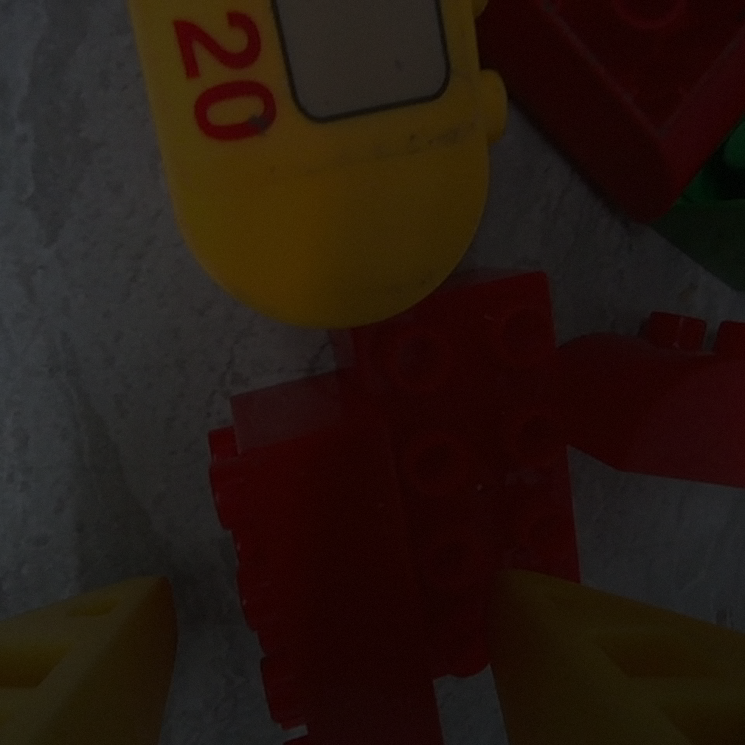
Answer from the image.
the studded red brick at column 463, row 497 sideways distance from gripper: 2.0 centimetres right
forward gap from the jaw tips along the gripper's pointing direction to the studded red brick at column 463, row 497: 0.6 centimetres
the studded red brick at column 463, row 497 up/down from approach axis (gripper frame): 1.5 centimetres up
